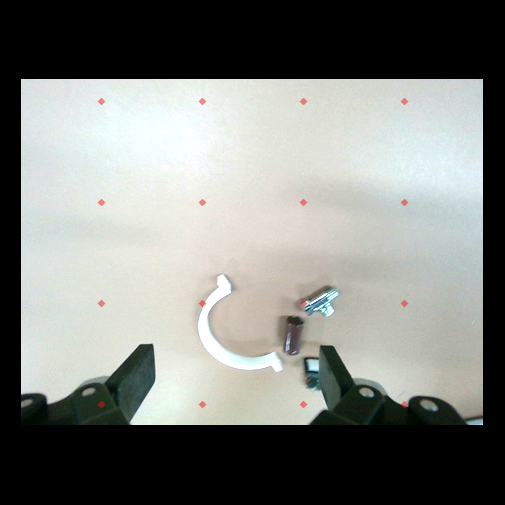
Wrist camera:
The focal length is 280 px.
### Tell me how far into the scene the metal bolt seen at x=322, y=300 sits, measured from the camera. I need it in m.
0.456 m

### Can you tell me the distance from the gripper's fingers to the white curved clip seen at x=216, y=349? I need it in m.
0.346 m

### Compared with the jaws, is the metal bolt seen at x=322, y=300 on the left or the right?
Right

